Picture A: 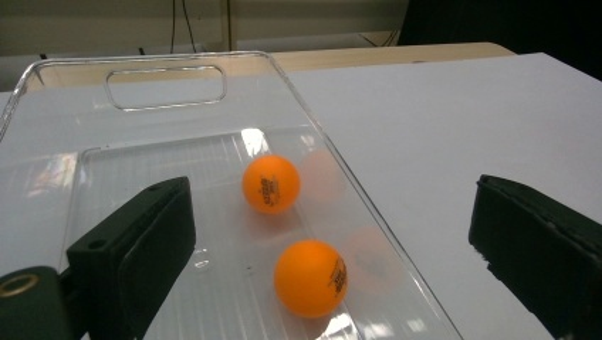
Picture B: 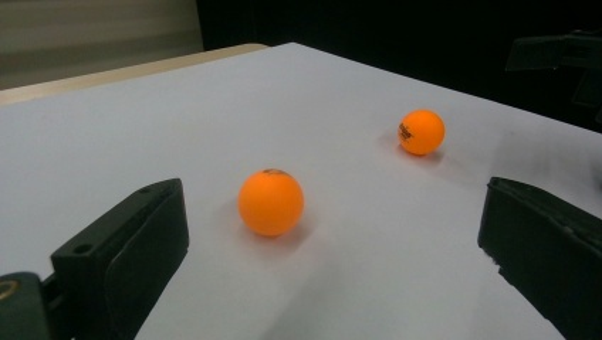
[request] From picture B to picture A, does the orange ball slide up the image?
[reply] no
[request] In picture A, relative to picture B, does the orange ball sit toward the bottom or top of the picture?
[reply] bottom
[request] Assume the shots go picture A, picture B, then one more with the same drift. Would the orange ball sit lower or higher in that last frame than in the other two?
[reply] higher
